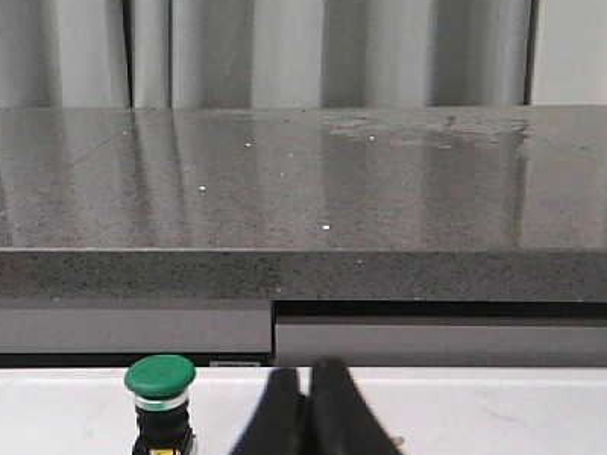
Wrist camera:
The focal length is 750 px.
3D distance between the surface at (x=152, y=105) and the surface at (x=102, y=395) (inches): 26
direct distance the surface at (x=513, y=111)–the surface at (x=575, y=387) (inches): 23
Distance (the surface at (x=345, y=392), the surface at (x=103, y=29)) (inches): 42
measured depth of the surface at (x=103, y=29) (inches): 42
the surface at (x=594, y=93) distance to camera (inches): 41
